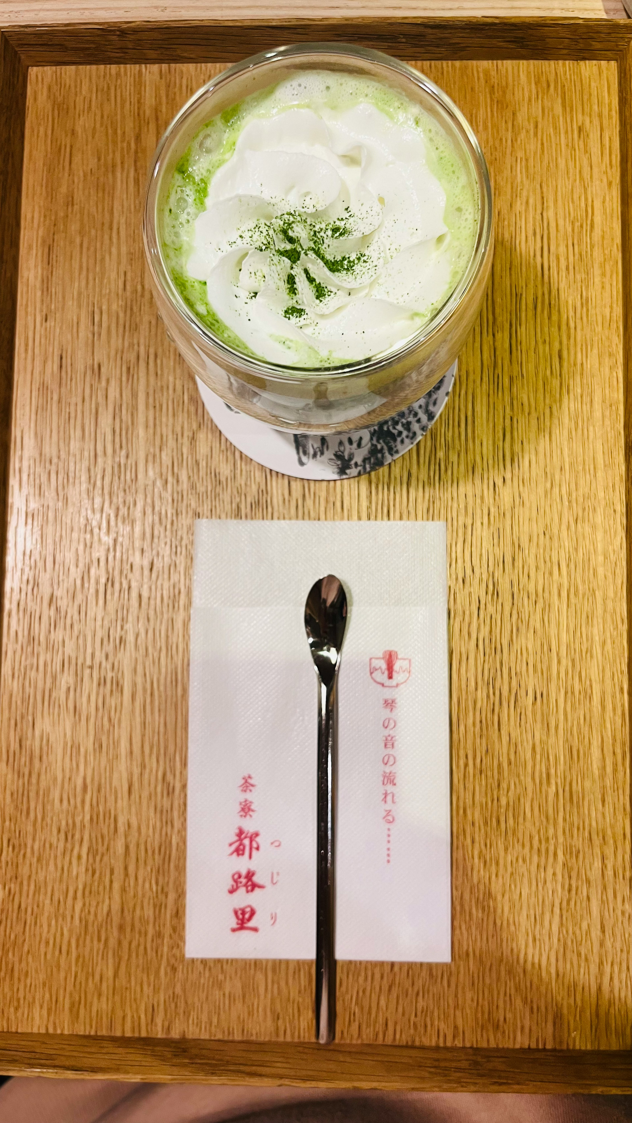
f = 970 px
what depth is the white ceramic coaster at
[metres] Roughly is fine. roughly 0.33 metres
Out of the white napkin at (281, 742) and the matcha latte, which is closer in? the matcha latte
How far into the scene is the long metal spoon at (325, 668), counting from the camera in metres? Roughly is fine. roughly 0.33 metres
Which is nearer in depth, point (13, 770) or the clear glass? the clear glass
